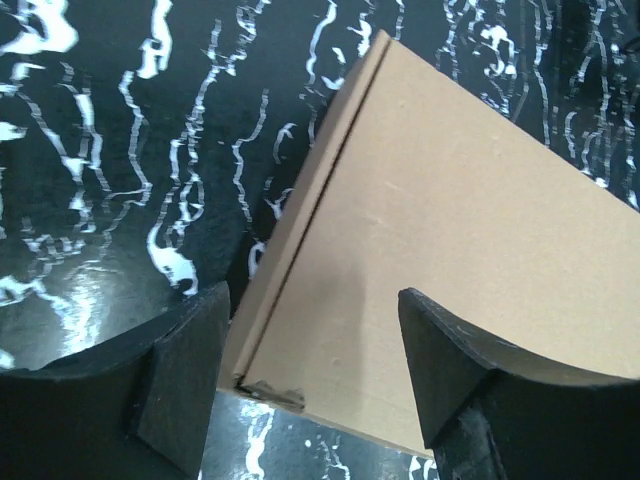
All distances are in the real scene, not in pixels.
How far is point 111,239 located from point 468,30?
0.288m

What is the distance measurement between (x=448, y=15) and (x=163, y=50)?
207 millimetres

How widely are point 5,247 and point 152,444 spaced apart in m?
0.165

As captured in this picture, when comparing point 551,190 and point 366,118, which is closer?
point 366,118

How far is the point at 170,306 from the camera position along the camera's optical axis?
20.8cm

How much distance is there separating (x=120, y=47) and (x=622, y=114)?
402 mm

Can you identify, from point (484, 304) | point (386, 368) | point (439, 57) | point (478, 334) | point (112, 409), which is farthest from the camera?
point (439, 57)

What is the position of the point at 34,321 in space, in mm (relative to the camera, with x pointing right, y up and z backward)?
(-139, -38, -187)

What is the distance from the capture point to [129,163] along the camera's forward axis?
0.680ft

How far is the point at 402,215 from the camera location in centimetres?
18.8

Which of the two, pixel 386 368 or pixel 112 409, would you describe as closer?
pixel 112 409

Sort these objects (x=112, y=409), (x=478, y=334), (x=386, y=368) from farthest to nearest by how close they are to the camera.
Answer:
(x=386, y=368)
(x=478, y=334)
(x=112, y=409)

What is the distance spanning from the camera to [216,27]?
229 millimetres

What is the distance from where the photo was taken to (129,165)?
207mm

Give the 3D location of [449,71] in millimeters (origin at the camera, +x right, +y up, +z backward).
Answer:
(94, 127, -285)

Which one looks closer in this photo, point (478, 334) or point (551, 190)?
point (478, 334)

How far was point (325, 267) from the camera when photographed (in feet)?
0.566

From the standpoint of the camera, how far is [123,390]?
0.068 metres

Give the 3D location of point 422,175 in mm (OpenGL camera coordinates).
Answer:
(50, 34, -195)

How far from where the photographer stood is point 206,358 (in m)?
0.114

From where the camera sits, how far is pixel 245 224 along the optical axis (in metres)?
0.225

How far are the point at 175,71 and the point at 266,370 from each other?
172mm

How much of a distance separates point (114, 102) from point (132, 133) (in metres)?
0.019
